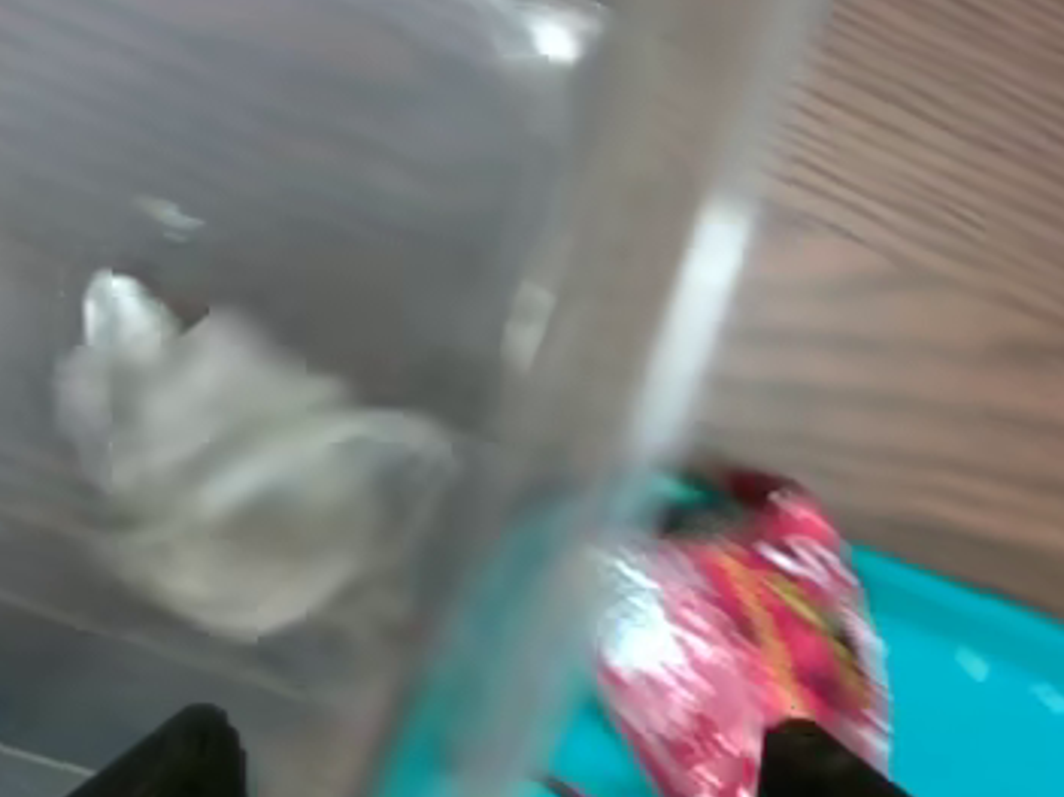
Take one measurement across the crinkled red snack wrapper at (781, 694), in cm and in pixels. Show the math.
Physical size: about 6.5 cm
Edge pixels: (642, 759), (881, 649)
Size in pixels = sqrt((881 - 642)^2 + (759 - 649)^2) = 263 px
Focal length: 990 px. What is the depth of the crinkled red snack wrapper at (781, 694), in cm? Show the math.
Distance = focal length * physical size / size in pixels = 990 * 6.5 / 263 = 24.5 cm
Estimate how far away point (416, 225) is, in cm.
23.7
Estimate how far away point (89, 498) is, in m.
0.239
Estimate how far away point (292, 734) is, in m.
0.249
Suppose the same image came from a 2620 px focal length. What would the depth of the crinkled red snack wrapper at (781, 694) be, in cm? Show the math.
Distance = focal length * physical size / size in pixels = 2620 * 6.5 / 263 = 64.8 cm
